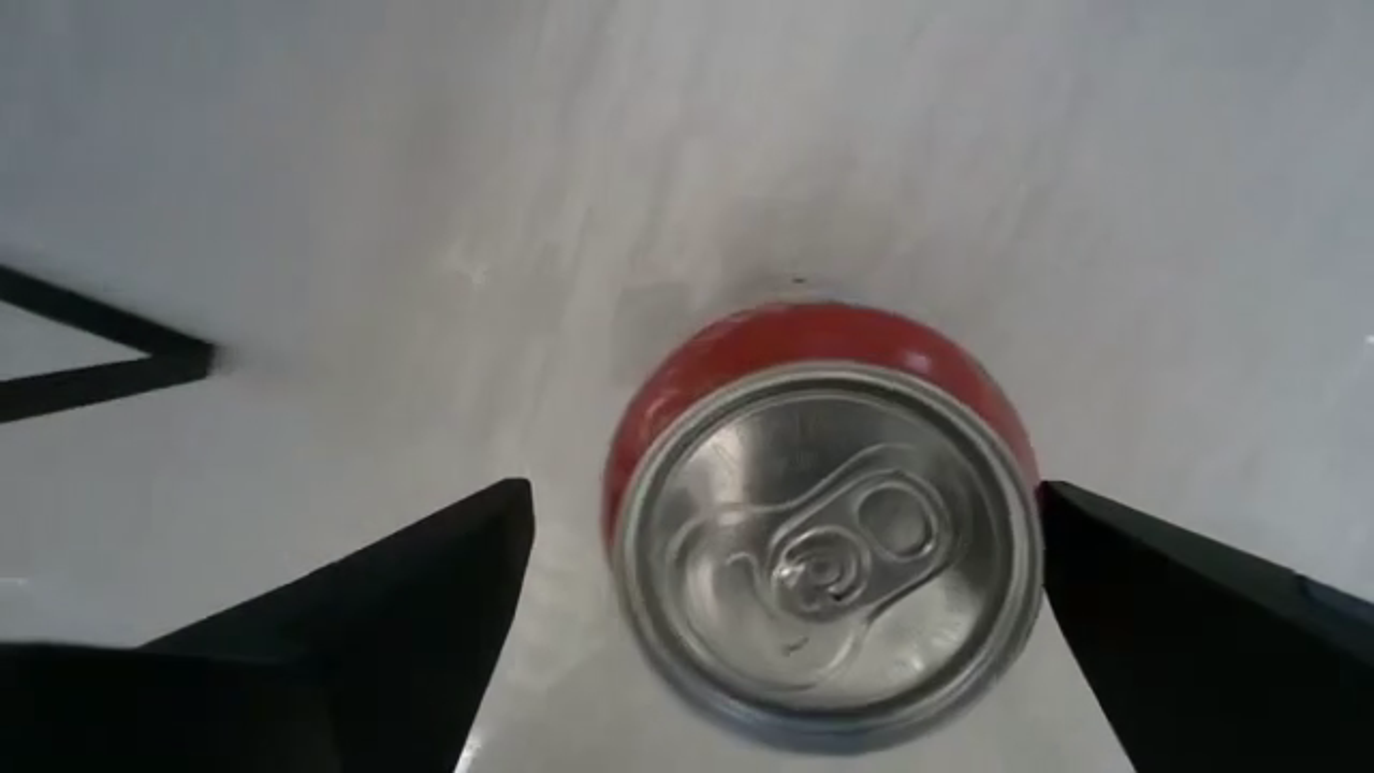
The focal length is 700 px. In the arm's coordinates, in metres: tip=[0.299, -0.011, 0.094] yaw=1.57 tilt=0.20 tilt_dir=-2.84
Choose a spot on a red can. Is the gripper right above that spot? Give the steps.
Red can: pixel (823, 563)
Going straight down, the gripper lands at: (757, 514)
Error right in the image ≈ 0.010 m
Error up in the image ≈ -0.004 m
Image right, in the arm's axes = (cos(yaw), sin(yaw)) = (cos(1.57), sin(1.57)) = (0.001, 1.000)
Image up, in the arm's axes = (-sin(yaw), cos(yaw)) = (-1.000, 0.001)
Move = error right × image right + error up × image up = 0.010 × (0.001, 1.000) + (-0.004) × (-1.000, 0.001) = (0.004, 0.010) m
New position = tip + move = (0.299, -0.011) + (0.004, 0.010) = (0.303, -0.001) m
Distance to move = √(0.004² + 0.010²) = 0.011 m
Lined up (within 0.02 m)? 0.011 < 0.02, so yes
